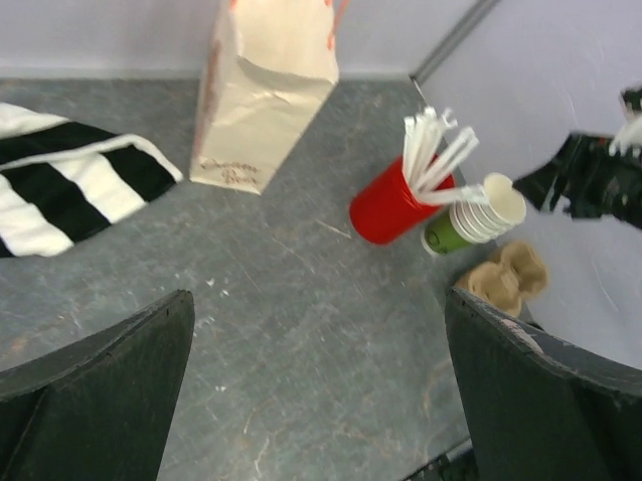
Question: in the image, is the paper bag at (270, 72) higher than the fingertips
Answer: Yes.

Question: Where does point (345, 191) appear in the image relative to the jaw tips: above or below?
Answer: Above.

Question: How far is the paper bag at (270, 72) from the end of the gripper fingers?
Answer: 14.8in.

